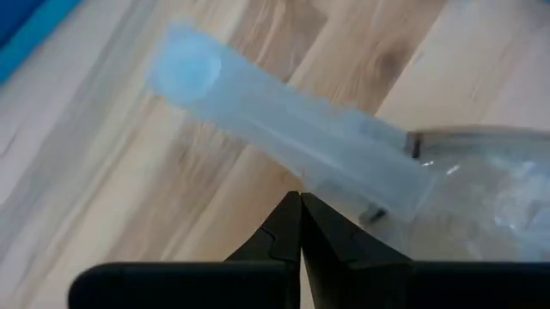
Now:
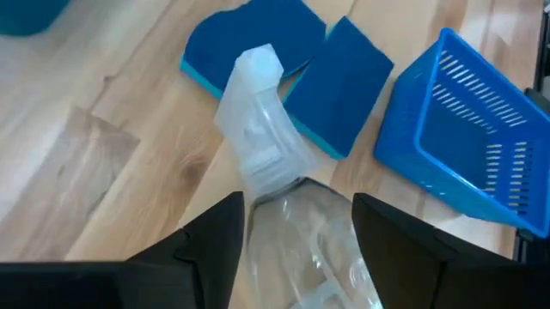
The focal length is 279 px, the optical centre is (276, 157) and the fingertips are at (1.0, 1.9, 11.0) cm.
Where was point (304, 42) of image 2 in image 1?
out of view
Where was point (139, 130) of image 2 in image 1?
[328, 3]
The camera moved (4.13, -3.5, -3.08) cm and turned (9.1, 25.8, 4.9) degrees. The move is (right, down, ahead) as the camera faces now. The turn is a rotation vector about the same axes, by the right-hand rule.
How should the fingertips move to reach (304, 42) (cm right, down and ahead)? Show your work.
Match in image 1: out of view, so can't triangulate
Estimated depth ≈ 22.0 cm
Right of the camera = (x - centre x) · depth / focal length = (304 - 276) · 22.0 / 279 = 2.2 cm
Down from the camera = (y - centre y) · depth / focal length = (42 - 157) · 22.0 / 279 = -9.1 cm
From the fingertips = (right, down, depth) - fingertips = (2.2, -9.1, 22.0) - (1.0, 1.9, 11.0) = (1.2, -11.0, 11.0) cm
Between the fingers? no
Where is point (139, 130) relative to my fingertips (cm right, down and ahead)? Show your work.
Match in image 1: (328, 3)
Lens distortion: small
Without the rotation = (328, 3) rotated by (-9.1, -25.8, -4.9) degrees = (189, 55)
Parallax in y = 55 - 130 = -75 px
Pixels from centre = 55 - 157 = -102 px
Depth = (focal length · move down - pixels from centre · move ahead) / parallax = (279 · (-3.5) - (-102) · (-3.08)) / (-75) = (-976.5 - 314.16) / (-75) = -1290.66 / (-75) = 17.2 cm
Right of the camera = (x - centre x) · depth / focal length = (139 - 276) · 17.2 / 279 = -8.4 cm
Down from the camera = (y - centre y) · depth / focal length = (130 - 157) · 17.2 / 279 = -1.7 cm
From the fingertips = (right, down, depth) - fingertips = (-8.4, -1.7, 17.2) - (1.0, 1.9, 11.0) = (-9.4, -3.6, 6.2) cm
Between the fingers? no
